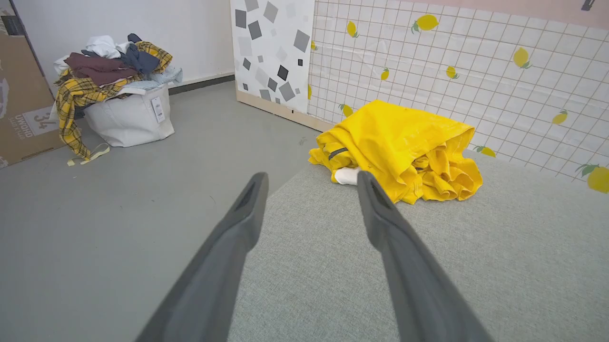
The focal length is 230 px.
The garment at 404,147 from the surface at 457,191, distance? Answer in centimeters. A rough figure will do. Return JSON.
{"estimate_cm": 10}
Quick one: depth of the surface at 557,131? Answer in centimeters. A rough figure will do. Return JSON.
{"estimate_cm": 73}
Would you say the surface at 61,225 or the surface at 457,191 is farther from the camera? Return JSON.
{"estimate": "surface at 61,225"}
